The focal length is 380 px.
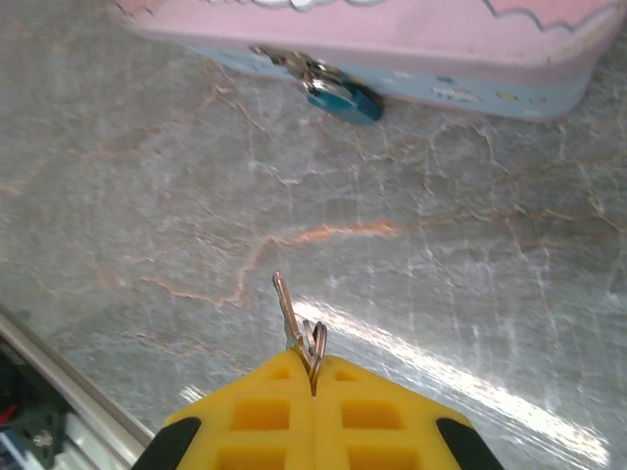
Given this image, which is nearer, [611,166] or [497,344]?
[611,166]

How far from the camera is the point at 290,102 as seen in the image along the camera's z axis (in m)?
0.198

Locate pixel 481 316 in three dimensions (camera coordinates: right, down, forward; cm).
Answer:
(6.7, 3.5, 15.5)

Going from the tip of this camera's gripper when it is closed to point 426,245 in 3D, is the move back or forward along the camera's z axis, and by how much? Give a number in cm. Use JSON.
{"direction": "forward", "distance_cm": 7.2}

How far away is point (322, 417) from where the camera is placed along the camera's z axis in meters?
0.064

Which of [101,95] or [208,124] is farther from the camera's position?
[101,95]

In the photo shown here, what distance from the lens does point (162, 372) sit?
26.3 centimetres

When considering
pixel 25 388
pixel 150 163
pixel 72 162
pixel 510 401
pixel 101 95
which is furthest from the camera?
pixel 25 388

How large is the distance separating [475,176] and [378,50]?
0.079 metres

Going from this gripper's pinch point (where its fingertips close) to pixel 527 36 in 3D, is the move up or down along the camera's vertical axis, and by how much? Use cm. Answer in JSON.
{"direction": "up", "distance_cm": 7.5}

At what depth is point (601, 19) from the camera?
0.072 metres

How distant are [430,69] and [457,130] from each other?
0.069m

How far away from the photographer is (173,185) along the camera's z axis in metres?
0.247

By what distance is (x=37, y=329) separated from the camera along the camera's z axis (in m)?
0.356

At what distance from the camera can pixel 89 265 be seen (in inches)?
11.96

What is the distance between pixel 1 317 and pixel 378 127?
43.9 cm

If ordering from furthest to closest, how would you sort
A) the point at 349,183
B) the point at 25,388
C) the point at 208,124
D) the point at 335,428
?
the point at 25,388
the point at 208,124
the point at 349,183
the point at 335,428

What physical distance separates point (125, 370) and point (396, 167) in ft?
0.821

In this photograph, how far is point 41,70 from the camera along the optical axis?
0.328m

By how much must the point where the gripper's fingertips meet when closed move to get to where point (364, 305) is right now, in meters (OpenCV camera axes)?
(0.022, 0.000, 0.088)

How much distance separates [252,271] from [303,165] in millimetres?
67

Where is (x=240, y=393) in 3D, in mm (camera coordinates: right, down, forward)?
(-15, 31, 73)

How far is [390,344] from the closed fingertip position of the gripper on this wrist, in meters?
0.091

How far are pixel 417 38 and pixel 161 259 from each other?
0.727ft

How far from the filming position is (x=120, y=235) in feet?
0.920

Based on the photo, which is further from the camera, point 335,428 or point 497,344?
point 497,344

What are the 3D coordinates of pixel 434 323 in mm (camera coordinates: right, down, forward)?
(51, 40, 165)
